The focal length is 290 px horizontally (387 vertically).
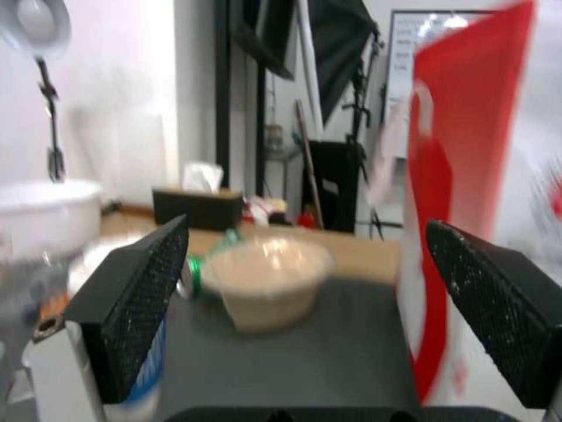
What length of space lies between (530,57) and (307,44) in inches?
43.55

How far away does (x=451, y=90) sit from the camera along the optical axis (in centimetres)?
24.0

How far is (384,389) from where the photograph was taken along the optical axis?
33.1 cm

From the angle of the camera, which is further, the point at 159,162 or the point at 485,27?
the point at 159,162

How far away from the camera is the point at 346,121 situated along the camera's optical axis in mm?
2563

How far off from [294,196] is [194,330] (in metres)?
1.962

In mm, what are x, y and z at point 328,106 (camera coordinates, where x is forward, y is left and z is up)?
(1264, -211, 352)

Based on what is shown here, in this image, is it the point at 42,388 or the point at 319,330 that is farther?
the point at 319,330

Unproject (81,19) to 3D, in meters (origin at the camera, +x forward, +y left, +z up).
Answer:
(0.847, 0.603, 0.435)

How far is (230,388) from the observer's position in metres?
0.327

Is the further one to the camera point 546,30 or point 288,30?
point 288,30

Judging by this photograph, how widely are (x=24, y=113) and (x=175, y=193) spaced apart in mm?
649

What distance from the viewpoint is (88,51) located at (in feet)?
2.826

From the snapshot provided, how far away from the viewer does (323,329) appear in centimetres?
42.7

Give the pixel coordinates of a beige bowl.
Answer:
(270, 281)

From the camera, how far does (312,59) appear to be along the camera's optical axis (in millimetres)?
1204

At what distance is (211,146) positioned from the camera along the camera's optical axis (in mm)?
1052

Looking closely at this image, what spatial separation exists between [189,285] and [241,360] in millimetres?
157

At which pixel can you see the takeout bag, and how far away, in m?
(462, 176), 0.230 m
